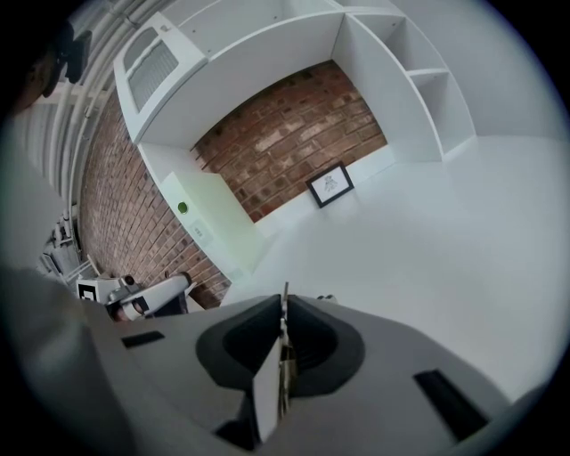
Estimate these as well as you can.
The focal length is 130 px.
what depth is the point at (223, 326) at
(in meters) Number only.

0.05

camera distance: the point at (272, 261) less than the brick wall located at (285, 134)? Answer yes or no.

yes

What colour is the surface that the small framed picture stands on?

White

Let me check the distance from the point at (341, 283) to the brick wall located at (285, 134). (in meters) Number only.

0.57

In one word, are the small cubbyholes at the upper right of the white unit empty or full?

Empty

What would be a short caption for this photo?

Gripper facing a white shelving unit

